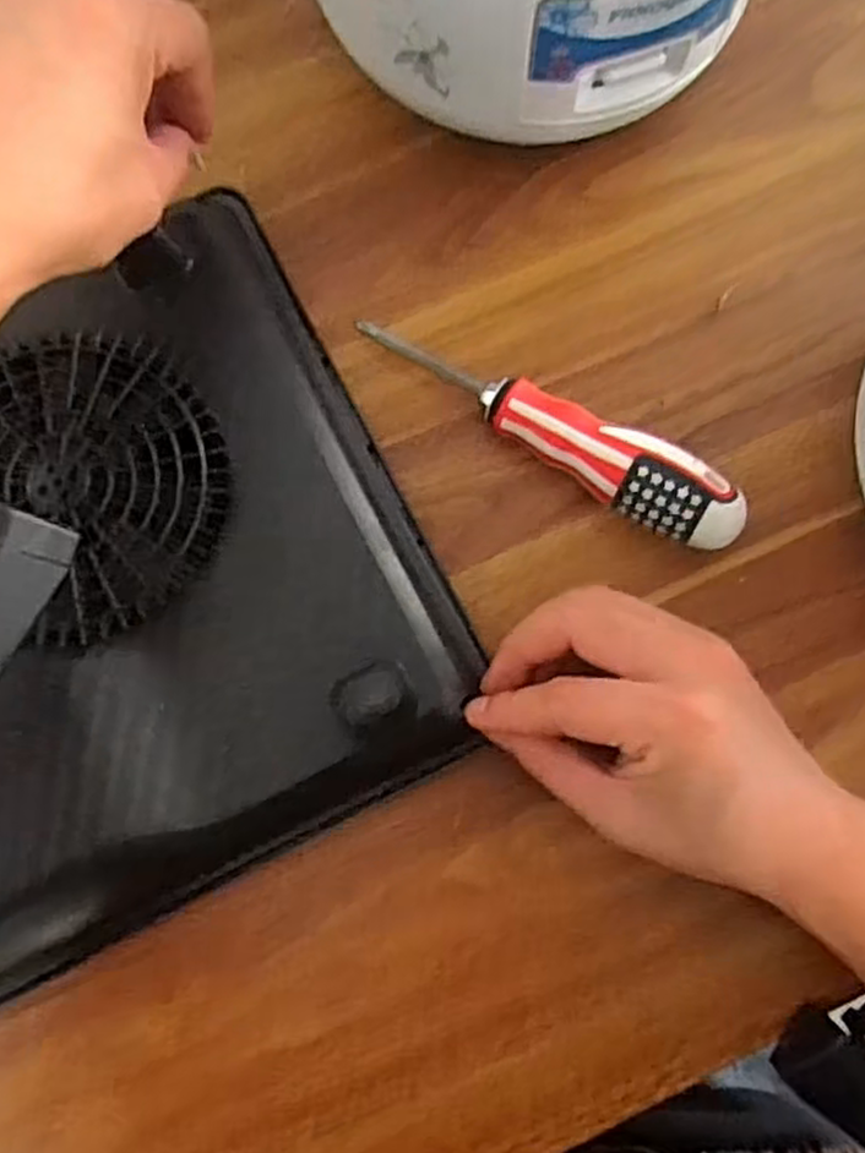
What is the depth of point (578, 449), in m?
0.37
